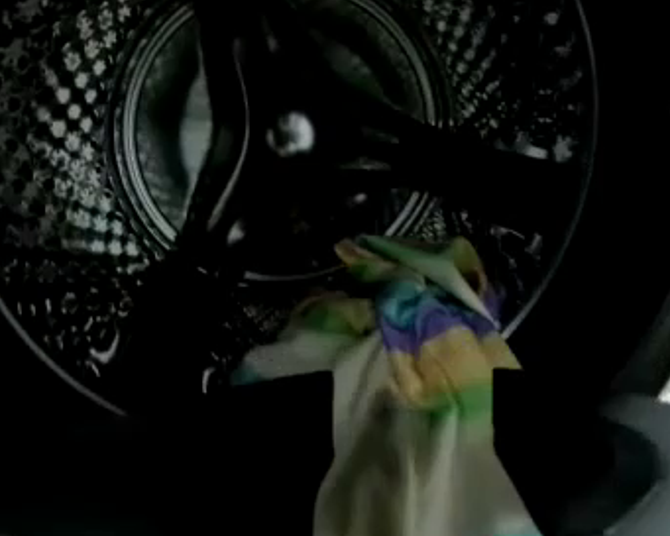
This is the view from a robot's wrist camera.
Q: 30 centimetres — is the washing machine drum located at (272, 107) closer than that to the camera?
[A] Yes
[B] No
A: B
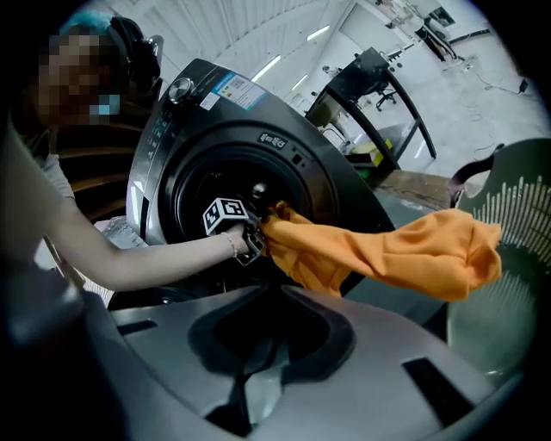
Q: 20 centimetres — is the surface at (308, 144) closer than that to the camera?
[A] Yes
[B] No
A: B
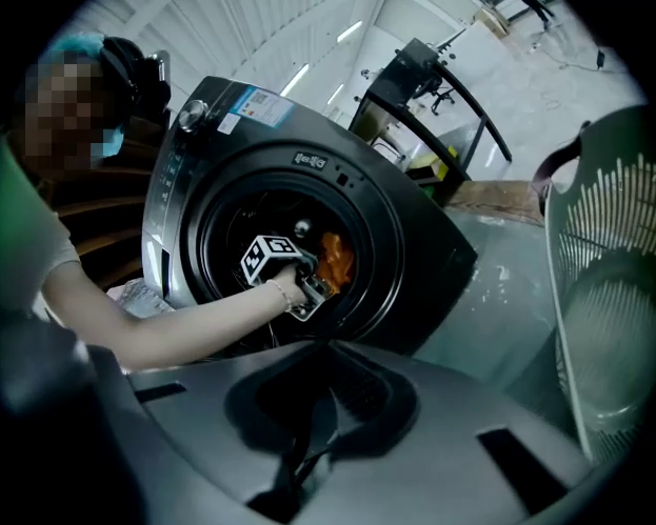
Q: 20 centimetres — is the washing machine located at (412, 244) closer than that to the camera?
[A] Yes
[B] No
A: B
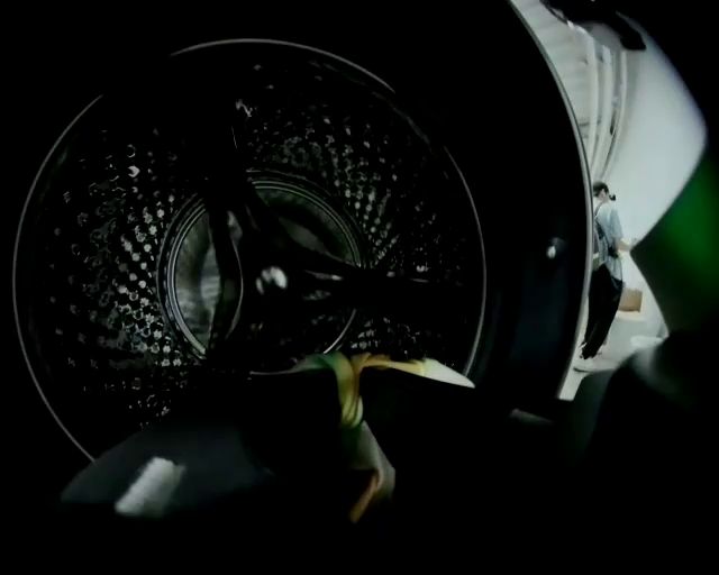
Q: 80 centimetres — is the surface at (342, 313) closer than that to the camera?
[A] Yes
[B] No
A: A
